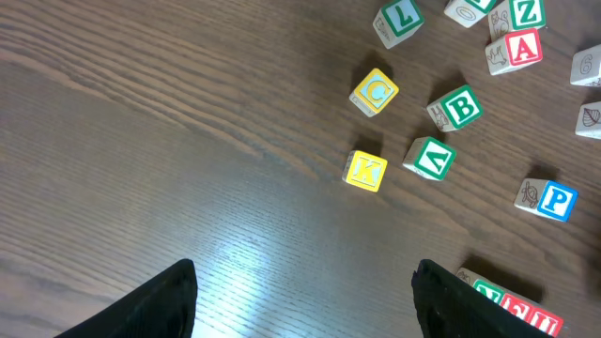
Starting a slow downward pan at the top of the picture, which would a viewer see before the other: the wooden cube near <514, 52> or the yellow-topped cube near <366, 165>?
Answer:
The wooden cube
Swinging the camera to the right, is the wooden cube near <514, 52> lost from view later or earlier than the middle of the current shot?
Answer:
Later
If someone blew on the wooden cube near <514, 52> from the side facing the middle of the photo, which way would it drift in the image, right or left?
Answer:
Right
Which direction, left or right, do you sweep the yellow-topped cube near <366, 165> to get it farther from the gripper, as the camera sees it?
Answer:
Right
